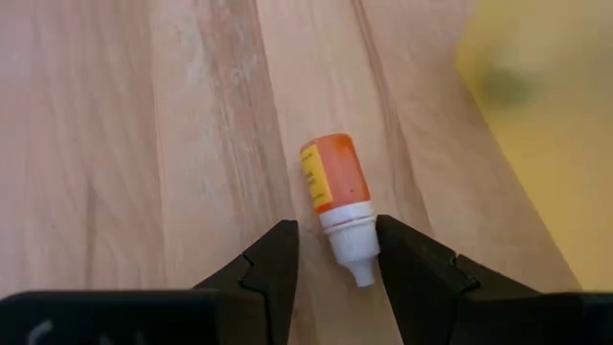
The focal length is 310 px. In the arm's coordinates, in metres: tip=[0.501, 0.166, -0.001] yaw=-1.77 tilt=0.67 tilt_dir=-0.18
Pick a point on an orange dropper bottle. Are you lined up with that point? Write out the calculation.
Orange dropper bottle: pixel (334, 182)
Going straight down, the gripper lands at: (338, 226)
Offset right in the image ~ -0.002 m
Offset up in the image ~ 0.010 m
Image right, in the arm's axes = (cos(yaw), sin(yaw)) = (cos(-1.77), sin(-1.77)) = (-0.198, -0.980)
Image up, in the arm's axes = (-sin(yaw), cos(yaw)) = (0.980, -0.198)
Move = offset right * image right + offset up * image up = -0.002 * (-0.198, -0.980) + 0.010 * (0.980, -0.198) = (0.010, 0.000) m
Target = tip + move = (0.501, 0.166) + (0.010, 0.000) = (0.511, 0.166) m
Length of the move = sqrt(0.010**2 + 0.000**2) = 0.010 m
Lined up (within 0.02 m)? 0.010 < 0.02, so yes
